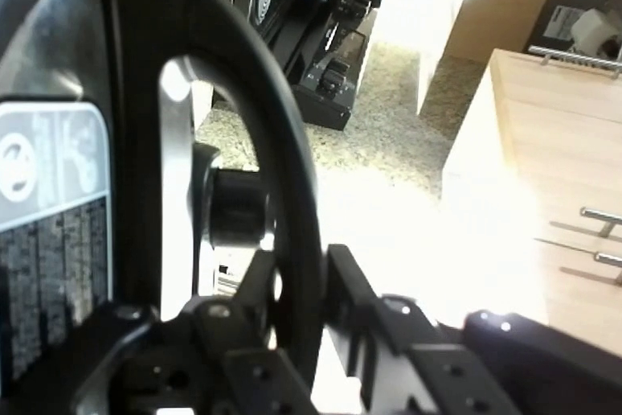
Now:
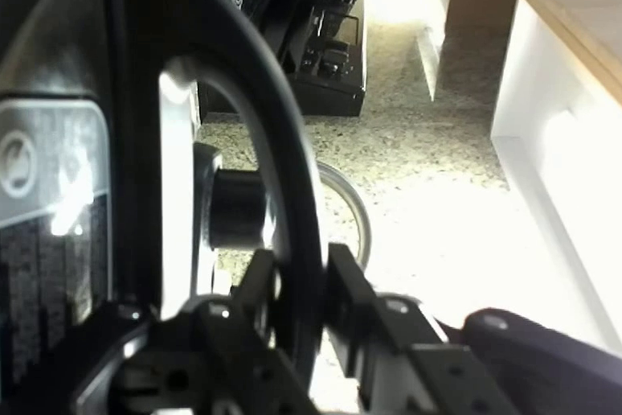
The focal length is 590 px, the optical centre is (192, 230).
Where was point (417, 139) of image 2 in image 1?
[384, 161]
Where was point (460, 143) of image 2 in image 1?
[417, 172]
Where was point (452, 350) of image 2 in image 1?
on the gripper
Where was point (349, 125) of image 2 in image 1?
[333, 136]
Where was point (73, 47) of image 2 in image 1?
moved
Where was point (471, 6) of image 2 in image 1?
[467, 42]
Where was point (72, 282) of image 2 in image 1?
moved
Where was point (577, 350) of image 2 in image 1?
on the gripper
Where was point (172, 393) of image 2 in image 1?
on the gripper
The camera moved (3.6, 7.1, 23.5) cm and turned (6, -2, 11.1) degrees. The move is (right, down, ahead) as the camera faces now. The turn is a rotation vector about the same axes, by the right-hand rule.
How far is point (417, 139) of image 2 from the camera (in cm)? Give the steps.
In image 1: (384, 161)
Lens distortion: small
Without the rotation = (384, 161) rotated by (-6, 2, -11.1) degrees = (394, 185)
Shift in y = 185 − 139 = 46 px
Pixels from centre = 185 − 230 = -45 px
Depth = (focal length × move down − pixels from centre × move ahead) / shift = (590 × 7.1 − (-45) × 23.5) / 46 = (4189 − (-1057.5)) / 46 = 5246.5 / 46 = 114.1 cm
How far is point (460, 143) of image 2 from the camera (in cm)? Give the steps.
In image 1: (417, 172)
Lens distortion: small
Without the rotation = (417, 172) rotated by (-6, 2, -11.1) degrees = (429, 189)
Shift in y = 189 − 143 = 46 px
Pixels from centre = 189 − 230 = -41 px
Depth = (focal length × move down − pixels from centre × move ahead) / shift = (590 × 7.1 − (-41) × 23.5) / 46 = (4189 − (-963.5)) / 46 = 5152.5 / 46 = 112.0 cm
